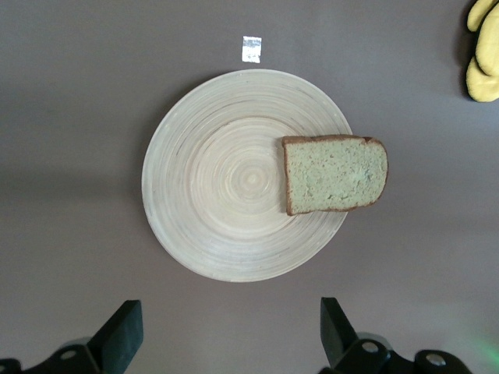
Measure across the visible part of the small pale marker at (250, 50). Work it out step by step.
Physical span ≈ 3.0 cm
Opposite edges: (250, 62), (252, 37)
Span in pixels = √((252 − 250)² + (62 − 37)²) = 25 px
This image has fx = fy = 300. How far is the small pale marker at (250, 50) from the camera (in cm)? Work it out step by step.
Depth = focal length × physical span ÷ span in pixels = 300 × 3.0 ÷ 25 = 36.0 cm
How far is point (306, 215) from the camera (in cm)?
46.5
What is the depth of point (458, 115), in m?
0.499
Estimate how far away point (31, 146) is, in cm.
35.2
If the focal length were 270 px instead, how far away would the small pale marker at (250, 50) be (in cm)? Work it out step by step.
Depth = focal length × physical span ÷ span in pixels = 270 × 3.0 ÷ 25 = 32.4 cm
